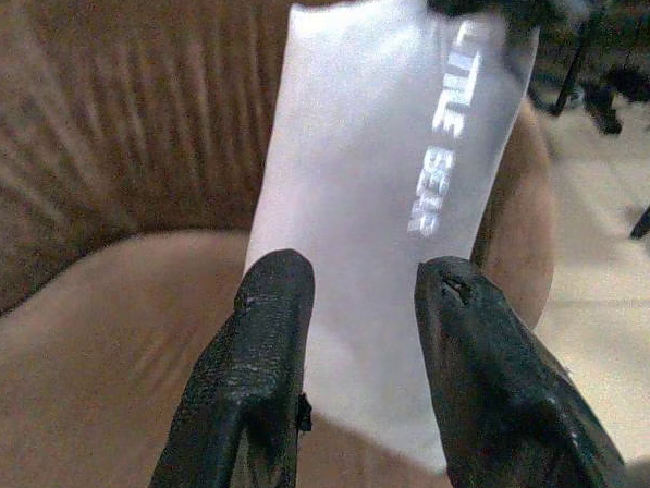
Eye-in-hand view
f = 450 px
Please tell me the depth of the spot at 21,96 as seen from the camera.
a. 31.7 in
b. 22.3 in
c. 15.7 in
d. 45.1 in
b
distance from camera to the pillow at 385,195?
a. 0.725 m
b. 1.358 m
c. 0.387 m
c
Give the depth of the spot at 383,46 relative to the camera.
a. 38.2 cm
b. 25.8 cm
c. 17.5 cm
a
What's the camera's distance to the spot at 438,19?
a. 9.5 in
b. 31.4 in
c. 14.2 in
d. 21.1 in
c
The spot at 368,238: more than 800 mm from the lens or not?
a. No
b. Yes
a
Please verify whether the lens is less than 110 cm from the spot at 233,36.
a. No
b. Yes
b
